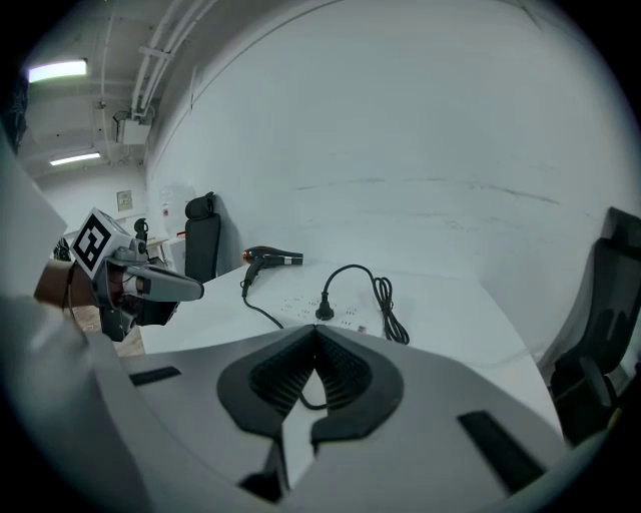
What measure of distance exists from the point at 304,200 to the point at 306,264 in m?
0.256

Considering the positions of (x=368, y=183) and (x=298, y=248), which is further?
(x=298, y=248)

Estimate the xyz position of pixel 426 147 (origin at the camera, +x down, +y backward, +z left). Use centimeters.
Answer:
(-32.3, -35.0, -32.8)

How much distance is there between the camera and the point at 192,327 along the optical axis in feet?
0.871

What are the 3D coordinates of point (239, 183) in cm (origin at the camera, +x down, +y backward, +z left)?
(-38.4, -74.1, 44.0)

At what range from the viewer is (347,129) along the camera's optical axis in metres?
0.439

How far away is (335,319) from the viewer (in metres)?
0.266

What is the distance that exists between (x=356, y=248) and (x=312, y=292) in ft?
0.784

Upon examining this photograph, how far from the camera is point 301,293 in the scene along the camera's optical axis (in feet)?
1.343

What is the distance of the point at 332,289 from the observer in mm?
421

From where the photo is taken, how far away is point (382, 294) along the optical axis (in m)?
0.285

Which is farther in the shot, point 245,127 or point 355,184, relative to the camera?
point 245,127

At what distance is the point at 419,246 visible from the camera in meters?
0.442

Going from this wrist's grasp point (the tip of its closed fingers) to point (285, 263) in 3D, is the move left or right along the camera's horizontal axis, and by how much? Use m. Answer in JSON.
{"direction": "left", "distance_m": 0.123}

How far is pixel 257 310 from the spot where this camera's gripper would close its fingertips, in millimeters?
281

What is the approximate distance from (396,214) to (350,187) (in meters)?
0.181

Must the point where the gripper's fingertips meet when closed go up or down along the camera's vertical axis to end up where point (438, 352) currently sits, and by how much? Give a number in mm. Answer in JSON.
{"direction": "down", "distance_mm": 114}

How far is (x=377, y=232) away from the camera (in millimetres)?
497

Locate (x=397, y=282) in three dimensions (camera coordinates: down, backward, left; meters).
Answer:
(0.089, -0.430, -0.239)

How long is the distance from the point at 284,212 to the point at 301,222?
0.322 feet

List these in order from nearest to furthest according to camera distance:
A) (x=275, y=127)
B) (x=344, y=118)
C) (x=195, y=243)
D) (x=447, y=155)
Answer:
(x=447, y=155) → (x=344, y=118) → (x=275, y=127) → (x=195, y=243)

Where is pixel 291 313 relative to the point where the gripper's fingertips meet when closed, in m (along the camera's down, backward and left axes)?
(0.068, -0.184, 0.048)

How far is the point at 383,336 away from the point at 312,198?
1.677ft

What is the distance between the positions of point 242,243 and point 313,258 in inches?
19.42

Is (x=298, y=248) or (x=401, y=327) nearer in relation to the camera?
(x=401, y=327)

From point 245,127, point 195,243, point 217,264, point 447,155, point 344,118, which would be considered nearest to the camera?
point 447,155

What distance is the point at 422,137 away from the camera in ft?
1.133
